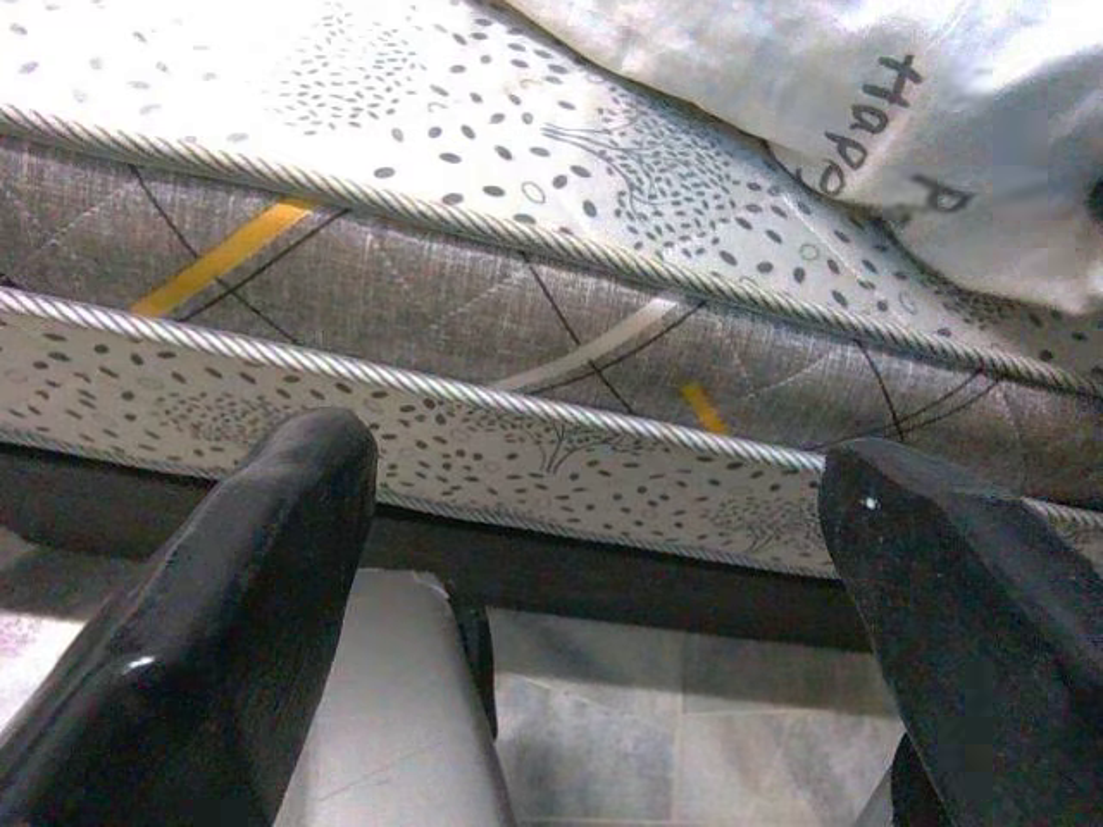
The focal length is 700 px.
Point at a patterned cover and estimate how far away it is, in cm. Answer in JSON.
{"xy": [479, 121], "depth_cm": 27.9}
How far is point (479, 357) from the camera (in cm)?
27.4
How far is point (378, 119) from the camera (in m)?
0.26
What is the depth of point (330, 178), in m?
0.24
